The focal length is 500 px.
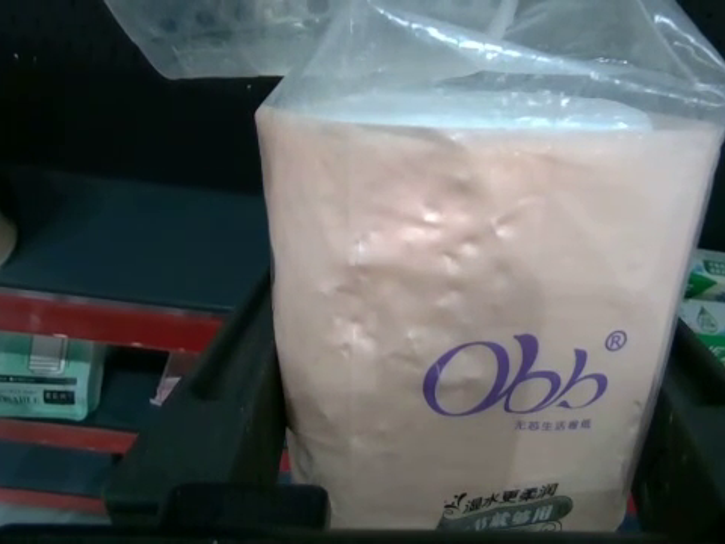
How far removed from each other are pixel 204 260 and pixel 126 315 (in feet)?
0.256

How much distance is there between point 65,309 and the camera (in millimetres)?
440

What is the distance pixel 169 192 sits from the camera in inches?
19.74

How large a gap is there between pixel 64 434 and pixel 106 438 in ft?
0.194

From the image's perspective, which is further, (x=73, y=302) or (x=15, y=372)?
(x=15, y=372)

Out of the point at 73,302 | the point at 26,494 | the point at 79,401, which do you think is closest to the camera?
the point at 73,302

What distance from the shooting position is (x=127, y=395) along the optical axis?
0.836 meters

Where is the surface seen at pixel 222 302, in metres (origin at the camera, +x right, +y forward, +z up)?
(-0.118, 0.436, -0.027)

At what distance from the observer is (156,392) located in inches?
32.54

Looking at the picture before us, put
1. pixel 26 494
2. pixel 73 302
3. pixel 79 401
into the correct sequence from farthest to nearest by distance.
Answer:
pixel 26 494 > pixel 79 401 > pixel 73 302

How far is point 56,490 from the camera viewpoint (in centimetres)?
109.3

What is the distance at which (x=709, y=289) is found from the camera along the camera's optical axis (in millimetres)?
399

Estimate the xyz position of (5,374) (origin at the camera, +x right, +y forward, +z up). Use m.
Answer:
(-0.543, 0.800, -0.156)

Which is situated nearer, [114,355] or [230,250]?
[230,250]

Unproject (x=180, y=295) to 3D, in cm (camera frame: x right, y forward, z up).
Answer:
(-15.6, 44.1, -2.1)

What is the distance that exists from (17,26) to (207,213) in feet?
0.672

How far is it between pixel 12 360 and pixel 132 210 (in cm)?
49.1

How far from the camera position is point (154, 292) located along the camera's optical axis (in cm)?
44.2

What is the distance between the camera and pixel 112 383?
2.777 ft

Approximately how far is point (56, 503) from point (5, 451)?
0.157m

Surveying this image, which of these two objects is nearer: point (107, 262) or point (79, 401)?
point (107, 262)

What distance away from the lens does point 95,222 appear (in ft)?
1.581

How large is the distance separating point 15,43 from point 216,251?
0.233 meters
